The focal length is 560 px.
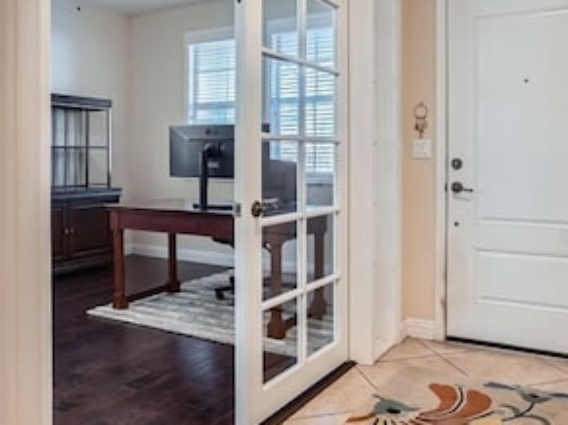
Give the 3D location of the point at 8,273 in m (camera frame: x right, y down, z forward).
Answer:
(-0.60, 0.13, 1.30)

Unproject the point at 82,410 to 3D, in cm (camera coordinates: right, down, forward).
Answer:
(-85, 84, 260)

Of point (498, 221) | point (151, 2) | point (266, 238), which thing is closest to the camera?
point (266, 238)

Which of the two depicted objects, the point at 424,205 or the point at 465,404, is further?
the point at 424,205

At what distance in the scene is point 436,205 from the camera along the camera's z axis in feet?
10.7

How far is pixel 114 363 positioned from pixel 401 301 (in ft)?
5.35

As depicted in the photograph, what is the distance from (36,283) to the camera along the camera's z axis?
1.33m

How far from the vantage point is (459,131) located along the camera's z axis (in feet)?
10.3

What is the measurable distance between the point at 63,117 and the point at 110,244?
4.32 ft

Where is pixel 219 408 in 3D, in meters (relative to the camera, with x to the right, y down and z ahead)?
(-0.27, 0.85, 2.59)

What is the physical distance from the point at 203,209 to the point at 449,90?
185cm

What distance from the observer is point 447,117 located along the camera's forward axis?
317cm

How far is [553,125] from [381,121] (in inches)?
36.5

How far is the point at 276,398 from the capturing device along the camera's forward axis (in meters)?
2.45

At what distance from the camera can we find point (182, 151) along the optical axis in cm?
420

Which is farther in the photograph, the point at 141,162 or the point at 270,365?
the point at 141,162

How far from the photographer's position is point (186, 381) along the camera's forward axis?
2915 millimetres

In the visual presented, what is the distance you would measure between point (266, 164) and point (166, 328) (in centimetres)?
183

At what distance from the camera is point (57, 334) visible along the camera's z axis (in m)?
3.67

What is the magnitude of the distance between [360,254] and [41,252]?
6.19 feet

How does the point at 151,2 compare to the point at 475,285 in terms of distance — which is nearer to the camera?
the point at 475,285

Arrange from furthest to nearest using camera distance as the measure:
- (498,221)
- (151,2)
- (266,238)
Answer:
(151,2), (498,221), (266,238)

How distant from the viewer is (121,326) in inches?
152
